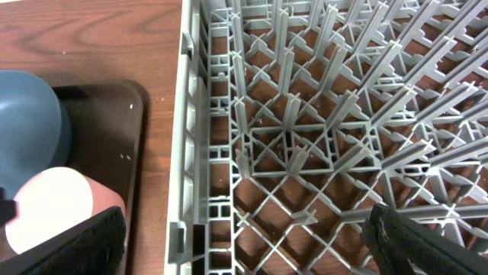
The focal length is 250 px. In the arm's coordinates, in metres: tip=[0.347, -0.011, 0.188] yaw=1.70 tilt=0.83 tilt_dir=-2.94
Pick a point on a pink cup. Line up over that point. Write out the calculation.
Pink cup: at (62, 198)
Going straight down, the gripper lands at: (256, 236)
Error right in the image ~ -0.167 m
Error up in the image ~ 0.029 m
Image right, in the arm's axes = (cos(yaw), sin(yaw)) = (cos(1.70), sin(1.70)) = (-0.129, 0.992)
Image up, in the arm's axes = (-sin(yaw), cos(yaw)) = (-0.992, -0.129)
Move = error right * image right + error up * image up = -0.167 * (-0.129, 0.992) + 0.029 * (-0.992, -0.129) = (-0.007, -0.169) m
New position = tip + move = (0.347, -0.011) + (-0.007, -0.169) = (0.340, -0.180) m
Length of the move = sqrt((-0.007)**2 + (-0.169)**2) = 0.169 m
Lined up already (within 0.02 m)? 0.169 >= 0.02, so no
